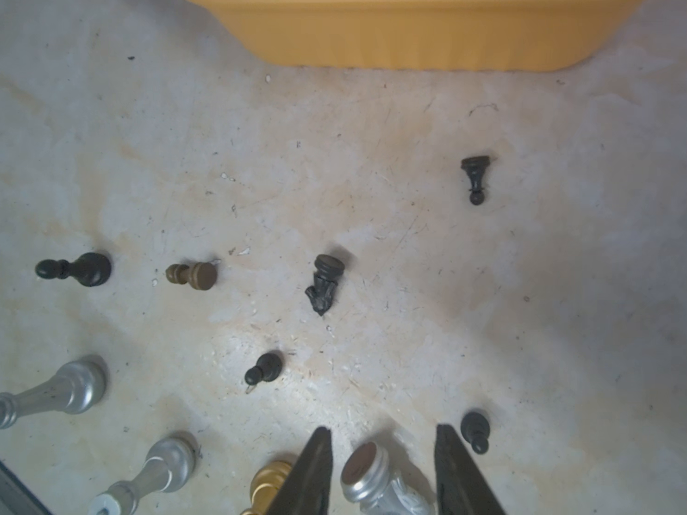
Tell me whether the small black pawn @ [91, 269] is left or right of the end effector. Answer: Left
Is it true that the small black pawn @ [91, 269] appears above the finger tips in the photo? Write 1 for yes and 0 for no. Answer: 1
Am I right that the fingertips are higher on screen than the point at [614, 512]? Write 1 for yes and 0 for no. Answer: 1
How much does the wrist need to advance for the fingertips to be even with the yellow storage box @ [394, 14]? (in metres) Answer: 0.094 metres
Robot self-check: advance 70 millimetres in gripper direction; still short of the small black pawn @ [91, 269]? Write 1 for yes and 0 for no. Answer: 1
